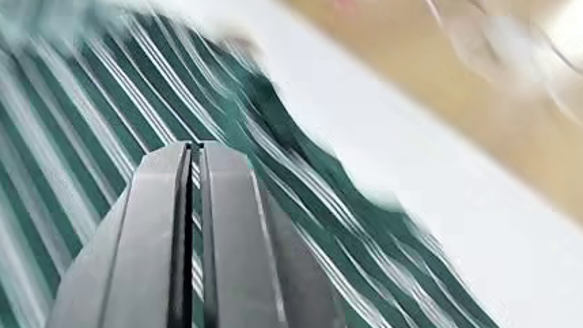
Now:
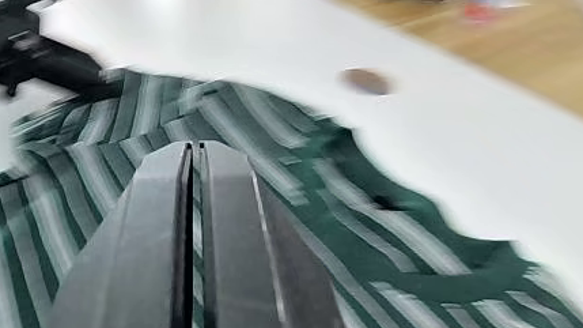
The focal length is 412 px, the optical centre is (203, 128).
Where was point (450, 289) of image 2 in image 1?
hidden
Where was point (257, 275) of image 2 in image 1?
on the gripper
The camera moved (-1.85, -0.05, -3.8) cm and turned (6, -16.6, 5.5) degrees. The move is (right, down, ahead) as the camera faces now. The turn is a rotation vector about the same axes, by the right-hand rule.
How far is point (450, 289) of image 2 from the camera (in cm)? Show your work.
Same point in image 1: hidden, so can't triangulate
Estimated depth ≈ 23.3 cm
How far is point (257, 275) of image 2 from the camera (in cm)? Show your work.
Same point in image 1: it moves with the camera, so can't triangulate
Estimated depth ≈ 6.1 cm
